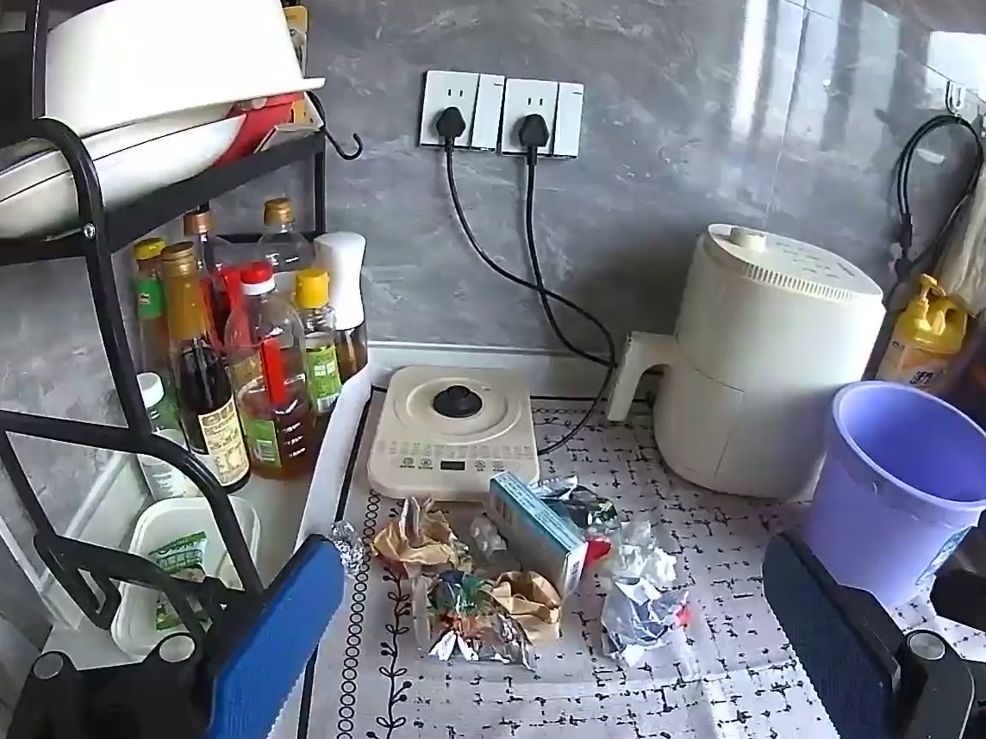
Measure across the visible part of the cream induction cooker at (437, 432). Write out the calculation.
Actual size ≈ 16.9 cm
Edge pixels: (375, 430), (533, 437)
Apparent size = √((533 - 375)² + (437 - 430)²) = 158 px
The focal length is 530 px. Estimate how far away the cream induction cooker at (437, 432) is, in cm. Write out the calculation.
Distance = focal length · actual size / apparent size = 530 · 16.9 / 158 = 56.7 cm
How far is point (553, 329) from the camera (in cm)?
66.5
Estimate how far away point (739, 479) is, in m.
0.53
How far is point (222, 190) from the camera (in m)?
0.29
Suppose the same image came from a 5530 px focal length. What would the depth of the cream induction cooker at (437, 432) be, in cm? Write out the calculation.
Distance = focal length · actual size / apparent size = 5530 · 16.9 / 158 = 591.5 cm
